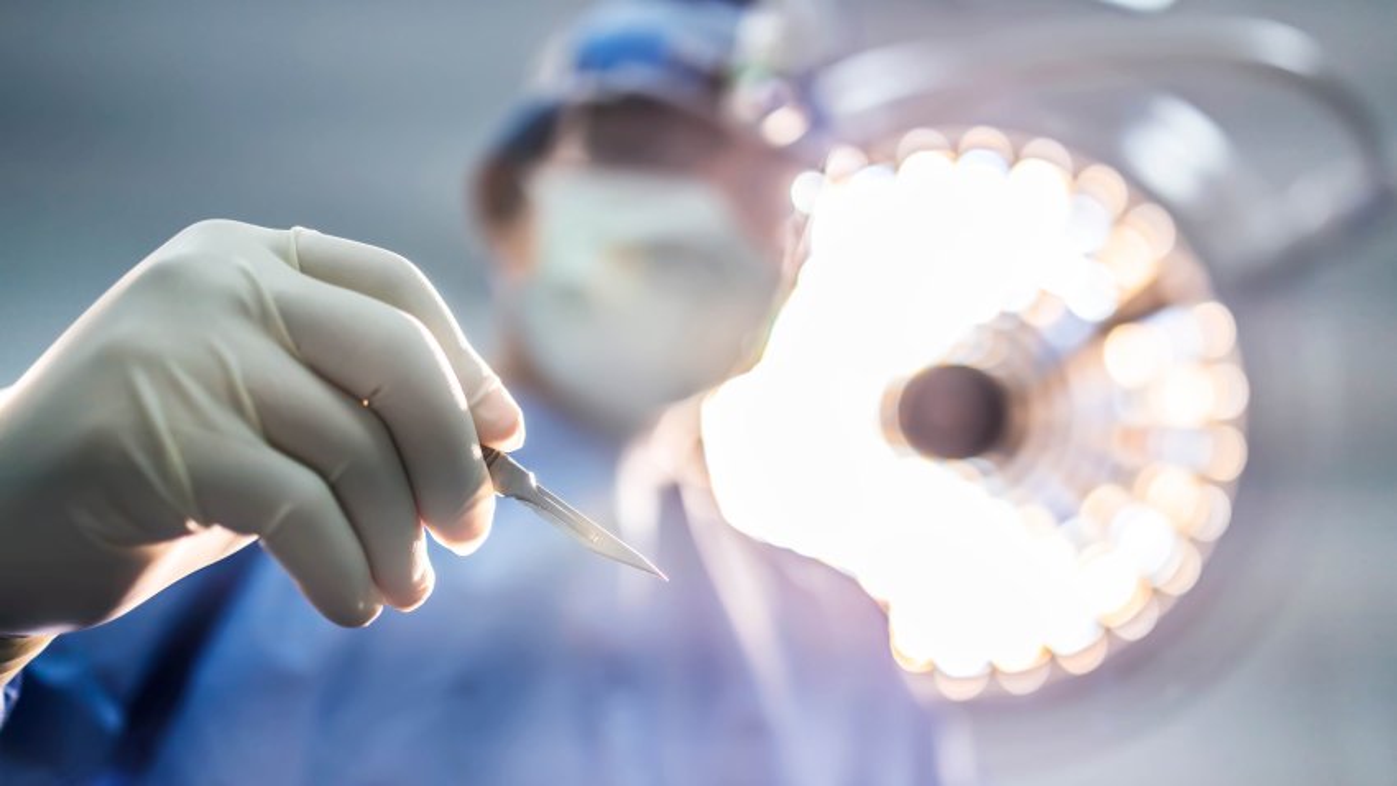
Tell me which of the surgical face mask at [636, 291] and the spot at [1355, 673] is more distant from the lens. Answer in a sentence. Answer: The spot at [1355, 673] sits farther back.
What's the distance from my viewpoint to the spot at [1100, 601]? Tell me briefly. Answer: Estimated at 122.8 cm.
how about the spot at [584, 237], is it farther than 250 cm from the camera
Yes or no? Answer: No.
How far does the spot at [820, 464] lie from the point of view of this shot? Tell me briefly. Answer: Around 115.7 cm.
